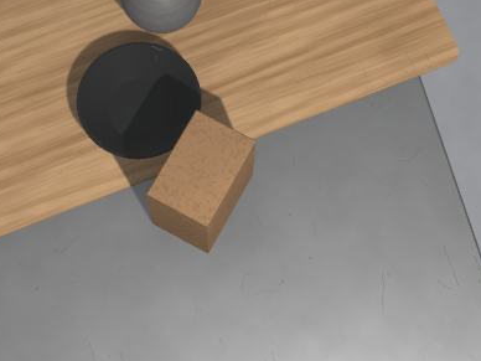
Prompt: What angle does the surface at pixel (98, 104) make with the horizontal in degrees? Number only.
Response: 47

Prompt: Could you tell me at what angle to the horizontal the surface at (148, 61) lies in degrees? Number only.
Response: 47

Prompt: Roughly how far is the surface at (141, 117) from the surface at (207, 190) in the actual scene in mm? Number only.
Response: 112

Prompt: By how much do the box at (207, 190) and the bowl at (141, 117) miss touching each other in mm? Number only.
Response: 5

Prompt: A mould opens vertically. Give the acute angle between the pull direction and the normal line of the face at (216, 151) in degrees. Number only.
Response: 0

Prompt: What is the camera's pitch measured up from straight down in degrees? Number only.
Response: 16

